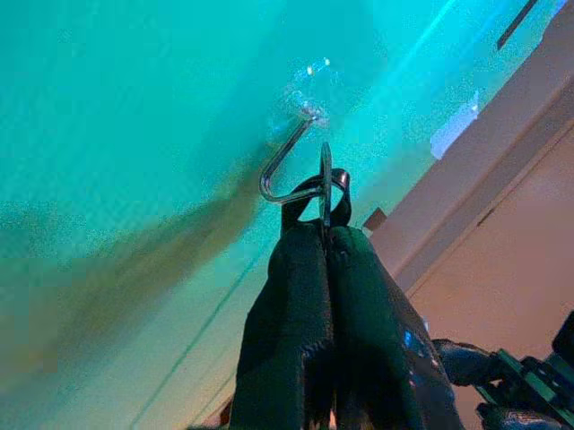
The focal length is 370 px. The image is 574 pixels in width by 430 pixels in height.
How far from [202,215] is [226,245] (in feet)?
0.074

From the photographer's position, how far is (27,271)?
6.8cm

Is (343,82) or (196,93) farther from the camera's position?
(343,82)

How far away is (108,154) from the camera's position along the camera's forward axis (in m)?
0.064

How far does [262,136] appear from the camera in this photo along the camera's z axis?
8.9cm

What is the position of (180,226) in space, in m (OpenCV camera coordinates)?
(-0.027, 0.003, 0.090)

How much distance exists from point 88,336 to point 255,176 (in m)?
0.062

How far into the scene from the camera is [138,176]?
0.071 meters

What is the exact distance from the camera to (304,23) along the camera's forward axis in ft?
0.250

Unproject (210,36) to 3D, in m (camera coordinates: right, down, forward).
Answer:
(-0.014, -0.031, 0.063)

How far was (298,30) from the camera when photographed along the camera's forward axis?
76 mm

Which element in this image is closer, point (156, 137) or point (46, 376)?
point (156, 137)

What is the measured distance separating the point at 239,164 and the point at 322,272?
0.114 ft

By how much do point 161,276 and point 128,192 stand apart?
3.7 cm

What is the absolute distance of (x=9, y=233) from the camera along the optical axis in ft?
0.201

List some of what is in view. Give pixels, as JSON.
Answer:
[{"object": "bent wire hook", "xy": [266, 178]}]

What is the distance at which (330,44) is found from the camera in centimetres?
8.7
